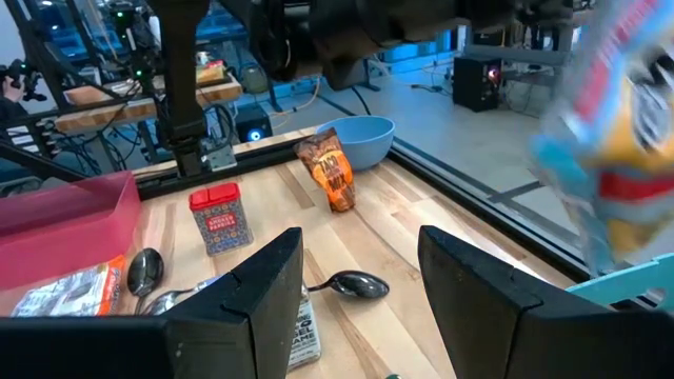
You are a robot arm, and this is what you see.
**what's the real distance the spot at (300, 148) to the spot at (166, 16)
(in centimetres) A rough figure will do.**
About 24 cm apart.

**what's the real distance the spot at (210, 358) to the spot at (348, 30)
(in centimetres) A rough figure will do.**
About 22 cm apart.

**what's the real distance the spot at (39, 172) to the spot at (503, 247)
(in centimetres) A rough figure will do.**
About 72 cm apart.

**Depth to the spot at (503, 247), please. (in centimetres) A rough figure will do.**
Estimated at 41 cm.

